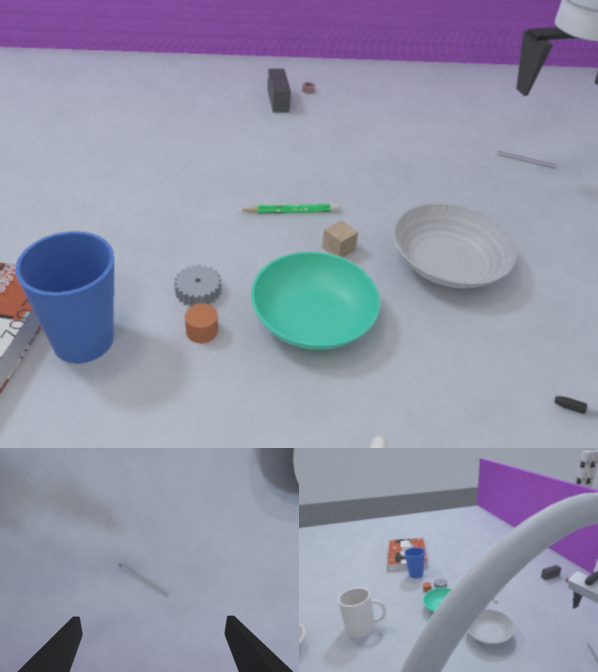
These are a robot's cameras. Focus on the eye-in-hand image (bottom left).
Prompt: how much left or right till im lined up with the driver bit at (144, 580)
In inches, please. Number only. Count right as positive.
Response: -0.4

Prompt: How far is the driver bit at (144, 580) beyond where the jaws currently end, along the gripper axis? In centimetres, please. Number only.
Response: 11.3

